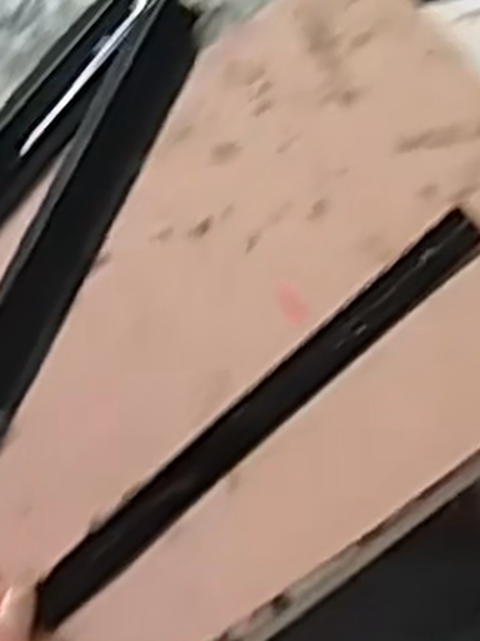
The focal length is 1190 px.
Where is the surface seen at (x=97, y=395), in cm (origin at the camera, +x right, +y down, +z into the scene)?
(-4.3, 2.2, 36.0)

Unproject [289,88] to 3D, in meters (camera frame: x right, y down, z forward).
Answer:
(0.016, -0.073, 0.374)

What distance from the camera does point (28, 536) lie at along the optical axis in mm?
351

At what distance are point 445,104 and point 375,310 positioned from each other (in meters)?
0.07

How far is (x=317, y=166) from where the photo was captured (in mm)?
371

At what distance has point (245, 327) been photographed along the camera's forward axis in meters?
0.36

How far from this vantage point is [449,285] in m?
0.37

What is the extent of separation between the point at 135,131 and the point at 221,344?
0.238 feet

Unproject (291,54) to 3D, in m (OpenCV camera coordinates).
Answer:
(0.016, -0.085, 0.375)

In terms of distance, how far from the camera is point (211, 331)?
14.29 inches

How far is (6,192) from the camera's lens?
1.206 ft

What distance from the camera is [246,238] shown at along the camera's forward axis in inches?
14.51

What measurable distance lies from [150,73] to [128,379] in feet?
0.32

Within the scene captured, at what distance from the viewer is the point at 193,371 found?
1.186 ft

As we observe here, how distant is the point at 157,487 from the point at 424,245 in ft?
0.35

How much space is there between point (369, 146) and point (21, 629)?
0.18m

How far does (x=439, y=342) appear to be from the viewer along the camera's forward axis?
36.8cm
